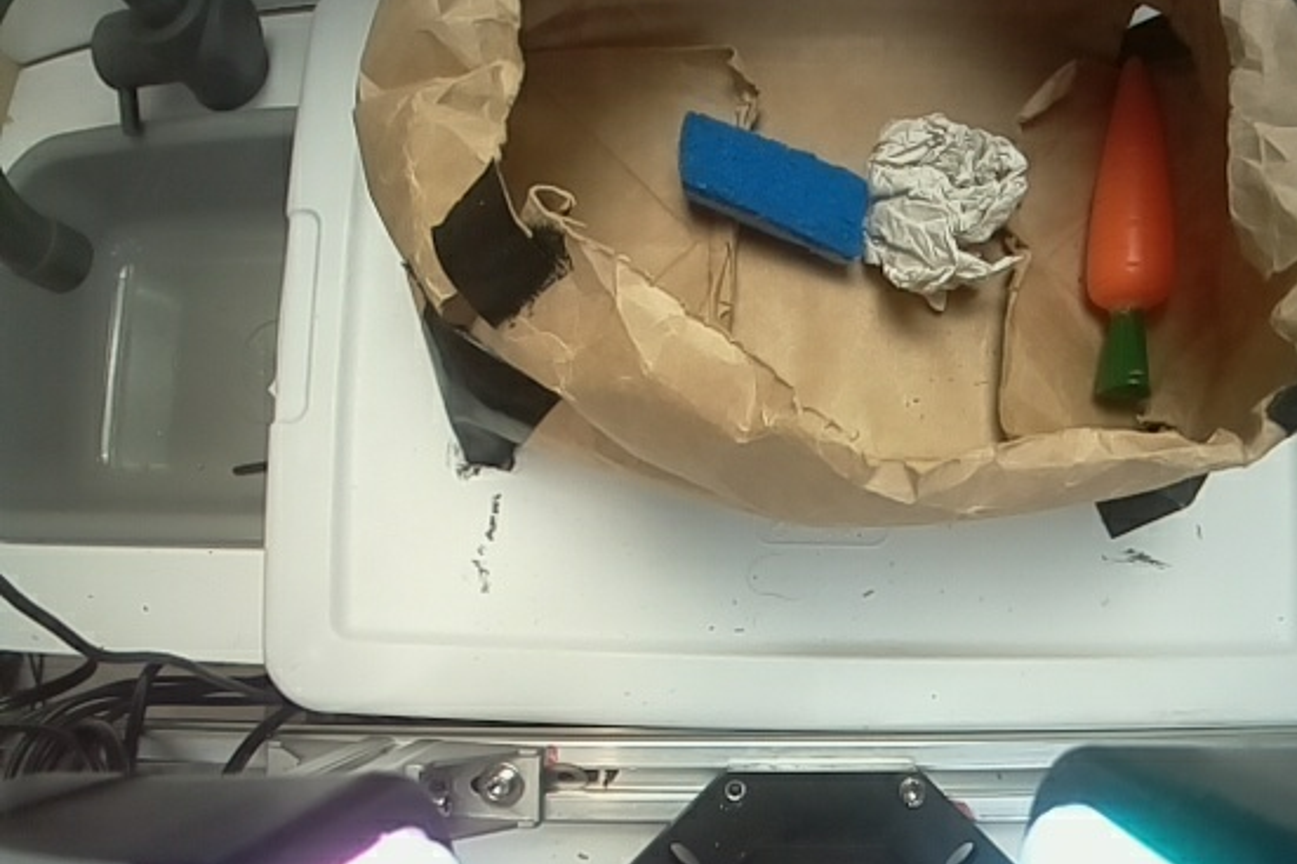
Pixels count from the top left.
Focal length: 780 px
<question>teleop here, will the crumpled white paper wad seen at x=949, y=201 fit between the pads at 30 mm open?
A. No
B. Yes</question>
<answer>A.</answer>
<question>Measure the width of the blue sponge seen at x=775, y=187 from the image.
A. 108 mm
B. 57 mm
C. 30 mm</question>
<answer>C.</answer>
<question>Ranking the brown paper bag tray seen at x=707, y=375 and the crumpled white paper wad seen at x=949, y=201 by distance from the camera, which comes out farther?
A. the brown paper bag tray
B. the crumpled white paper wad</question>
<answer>B.</answer>
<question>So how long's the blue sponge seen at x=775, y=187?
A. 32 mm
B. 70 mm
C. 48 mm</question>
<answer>B.</answer>
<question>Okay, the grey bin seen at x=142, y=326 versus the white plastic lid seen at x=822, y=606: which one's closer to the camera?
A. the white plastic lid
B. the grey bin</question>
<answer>A.</answer>
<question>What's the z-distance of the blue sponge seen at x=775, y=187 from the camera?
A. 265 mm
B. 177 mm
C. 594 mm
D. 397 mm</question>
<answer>A.</answer>
